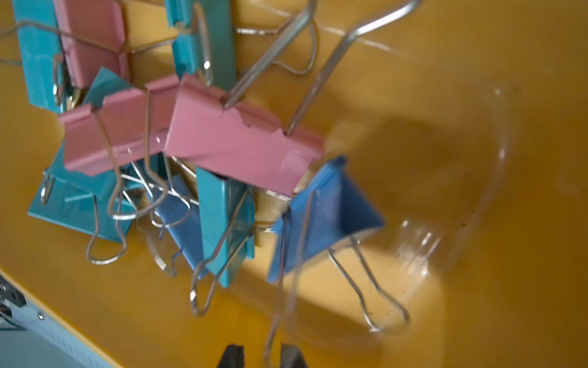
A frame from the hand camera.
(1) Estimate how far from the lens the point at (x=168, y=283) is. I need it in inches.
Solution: 5.9 in
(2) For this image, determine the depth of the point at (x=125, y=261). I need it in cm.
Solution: 15.0 cm
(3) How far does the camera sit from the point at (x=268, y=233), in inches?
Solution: 5.5 in
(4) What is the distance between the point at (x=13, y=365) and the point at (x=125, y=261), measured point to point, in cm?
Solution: 54.2 cm
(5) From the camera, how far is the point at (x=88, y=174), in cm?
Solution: 10.3 cm
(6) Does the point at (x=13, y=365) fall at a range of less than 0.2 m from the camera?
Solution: nope
